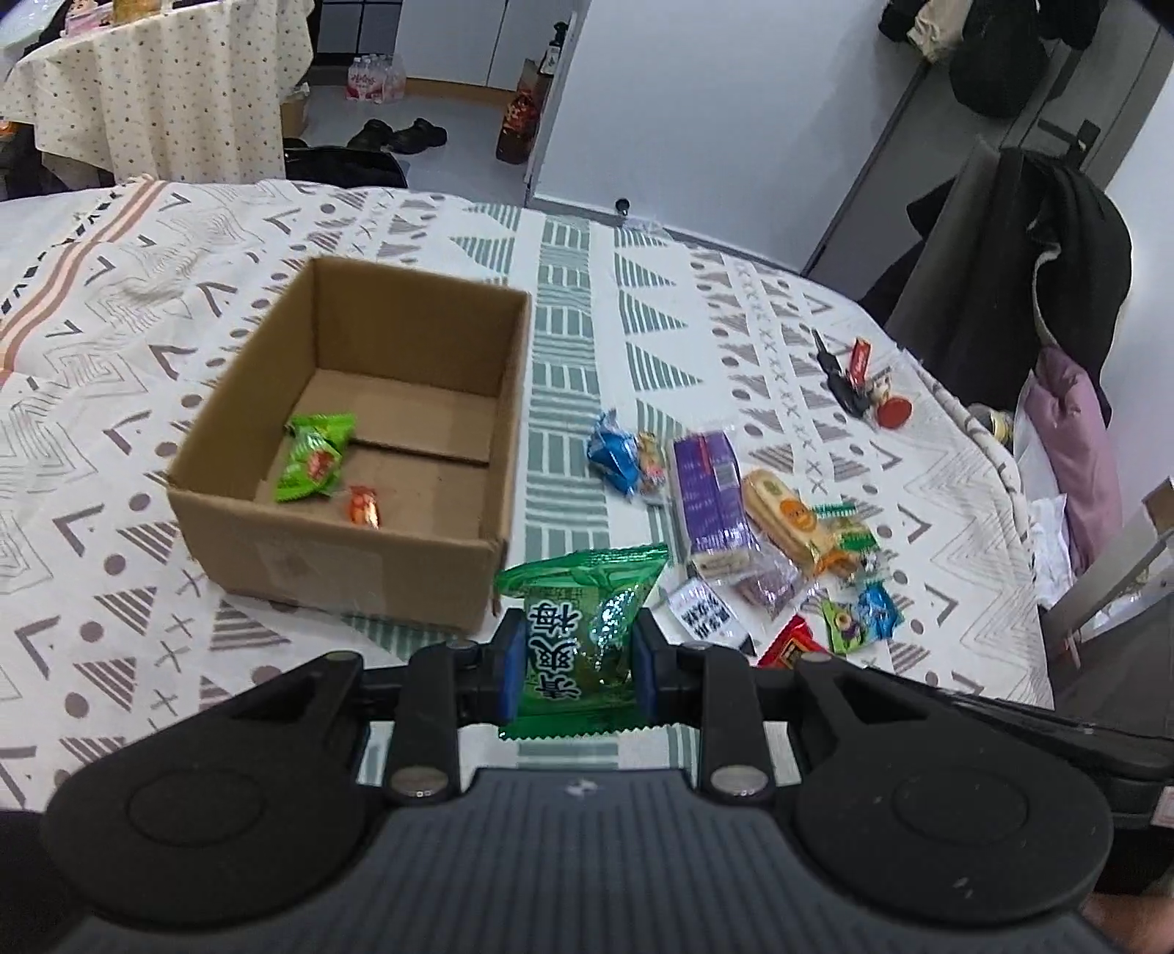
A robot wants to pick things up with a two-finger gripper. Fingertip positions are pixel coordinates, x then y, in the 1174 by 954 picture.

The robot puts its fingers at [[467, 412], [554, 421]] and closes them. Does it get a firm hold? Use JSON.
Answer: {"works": true}

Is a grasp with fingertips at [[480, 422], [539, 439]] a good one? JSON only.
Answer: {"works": true}

